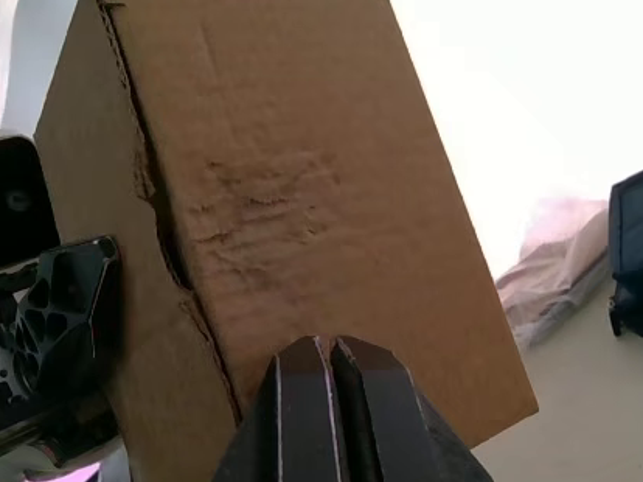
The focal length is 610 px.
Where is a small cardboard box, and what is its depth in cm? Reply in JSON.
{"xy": [236, 126], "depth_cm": 11.0}
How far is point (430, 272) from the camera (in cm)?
12.5
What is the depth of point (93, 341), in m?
0.14
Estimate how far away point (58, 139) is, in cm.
15.0
